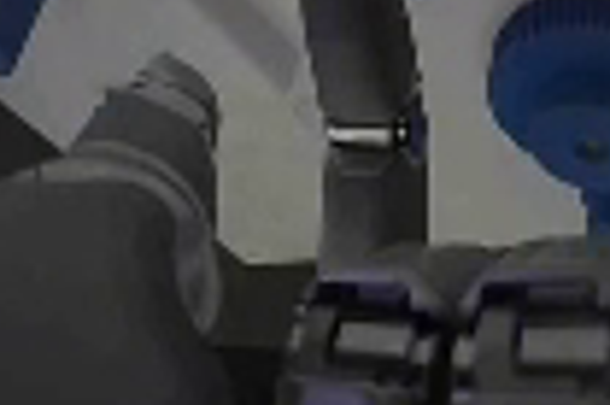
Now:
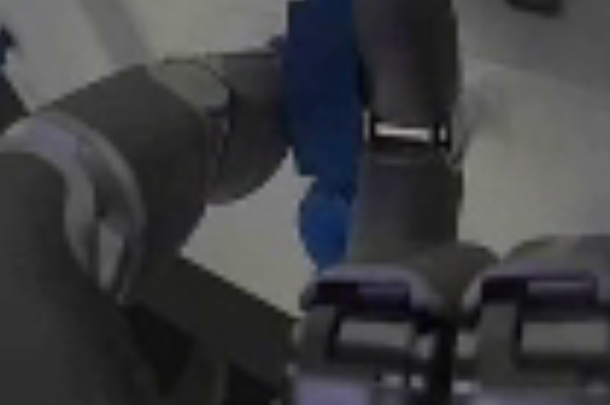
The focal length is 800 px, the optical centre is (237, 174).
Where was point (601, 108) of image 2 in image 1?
out of view
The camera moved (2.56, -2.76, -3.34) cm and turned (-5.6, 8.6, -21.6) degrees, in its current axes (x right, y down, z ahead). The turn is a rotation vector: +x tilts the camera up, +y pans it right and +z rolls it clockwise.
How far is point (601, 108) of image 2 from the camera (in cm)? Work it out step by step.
Match in image 1: out of view, so can't triangulate
Estimated depth ≈ 15.1 cm
